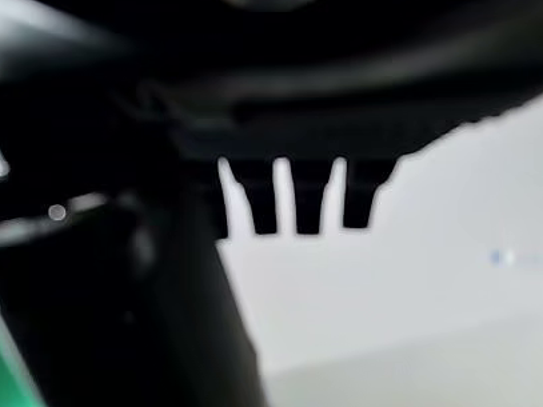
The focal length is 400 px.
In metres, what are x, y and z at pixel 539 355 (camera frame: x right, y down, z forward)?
(0.468, 0.265, 0.647)

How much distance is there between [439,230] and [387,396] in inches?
13.59

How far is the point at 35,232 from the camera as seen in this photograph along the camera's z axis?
0.176 ft

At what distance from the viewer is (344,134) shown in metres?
0.068

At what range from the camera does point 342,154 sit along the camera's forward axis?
77mm

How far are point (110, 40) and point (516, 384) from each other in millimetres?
819

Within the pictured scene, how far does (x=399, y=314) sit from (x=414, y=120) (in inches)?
30.89

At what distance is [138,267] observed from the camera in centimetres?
5.6

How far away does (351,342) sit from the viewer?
31.52 inches

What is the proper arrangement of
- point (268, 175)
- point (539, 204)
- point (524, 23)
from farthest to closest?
point (539, 204) → point (268, 175) → point (524, 23)

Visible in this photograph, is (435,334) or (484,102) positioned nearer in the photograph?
(484,102)

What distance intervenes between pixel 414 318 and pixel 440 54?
2.596ft

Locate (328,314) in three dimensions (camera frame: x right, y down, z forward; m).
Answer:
(0.124, 0.240, 0.844)

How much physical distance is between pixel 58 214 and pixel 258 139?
0.104 feet

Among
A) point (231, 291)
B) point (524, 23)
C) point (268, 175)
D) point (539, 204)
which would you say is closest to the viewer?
point (524, 23)

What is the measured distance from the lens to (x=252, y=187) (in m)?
0.117

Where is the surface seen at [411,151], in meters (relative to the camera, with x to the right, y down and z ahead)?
(0.027, -0.010, 0.077)

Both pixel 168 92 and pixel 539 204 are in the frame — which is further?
pixel 539 204

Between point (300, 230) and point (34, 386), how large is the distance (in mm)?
93

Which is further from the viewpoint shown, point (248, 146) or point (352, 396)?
point (352, 396)

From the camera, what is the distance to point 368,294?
0.816 meters

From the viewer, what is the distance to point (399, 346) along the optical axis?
0.755 metres

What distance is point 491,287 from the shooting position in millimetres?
712
